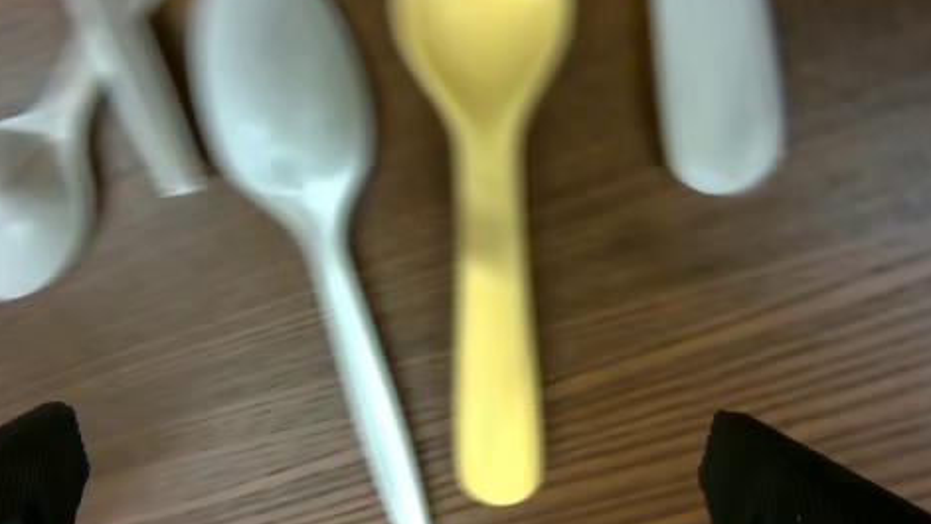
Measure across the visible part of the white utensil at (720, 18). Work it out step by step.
True span ≈ 2.2 cm
Opposite edges: (653, 25), (769, 14)
Span in the image = √((769 - 653)² + (25 - 14)²) = 117 px
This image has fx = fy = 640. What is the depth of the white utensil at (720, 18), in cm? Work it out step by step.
Depth = focal length × true span / span in the image = 640 × 2.2 / 117 = 12.0 cm
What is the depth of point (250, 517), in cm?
19.3
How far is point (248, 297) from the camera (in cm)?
16.7
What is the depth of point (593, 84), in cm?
13.7
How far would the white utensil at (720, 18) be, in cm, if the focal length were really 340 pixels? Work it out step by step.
Depth = focal length × true span / span in the image = 340 × 2.2 / 117 = 6.4 cm
